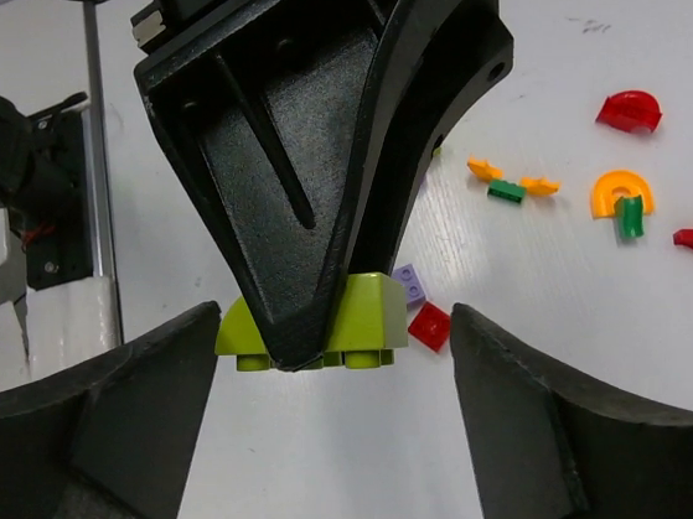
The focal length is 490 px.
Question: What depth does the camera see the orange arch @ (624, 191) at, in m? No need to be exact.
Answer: 0.42 metres.

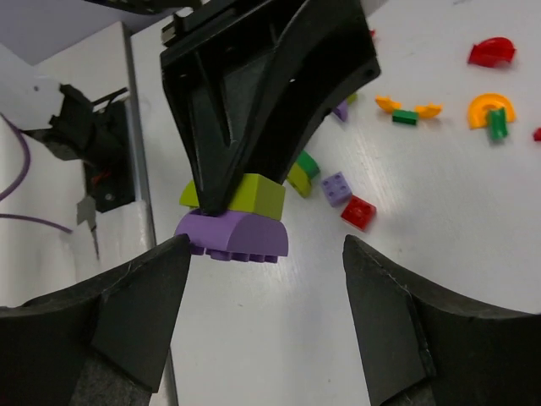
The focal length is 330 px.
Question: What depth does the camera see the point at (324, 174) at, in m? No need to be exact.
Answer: 0.44 metres.

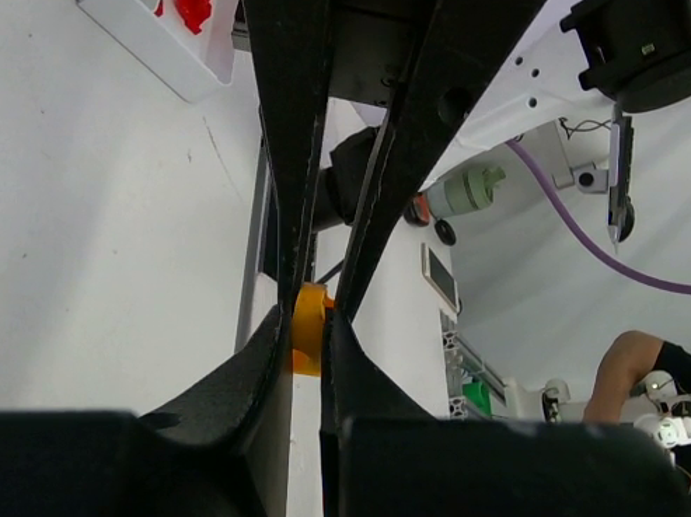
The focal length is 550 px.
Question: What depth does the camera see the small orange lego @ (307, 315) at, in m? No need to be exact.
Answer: 0.13 metres.

